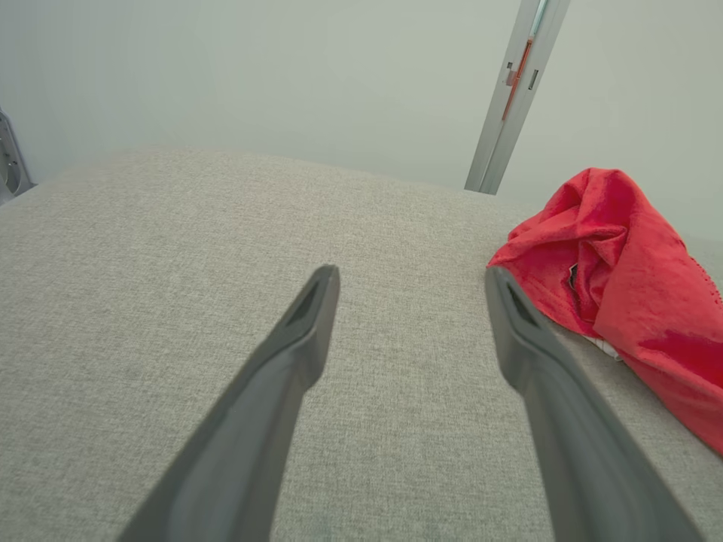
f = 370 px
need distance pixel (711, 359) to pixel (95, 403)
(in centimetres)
About 34.2 cm.
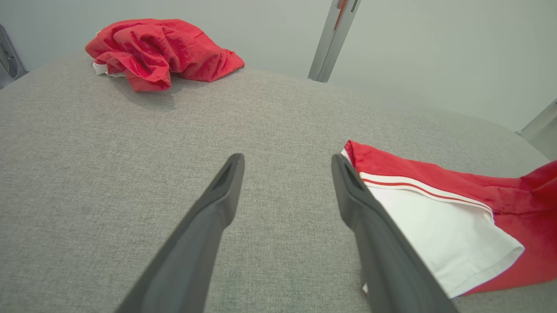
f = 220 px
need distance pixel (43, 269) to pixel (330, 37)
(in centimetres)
About 75.7 cm.
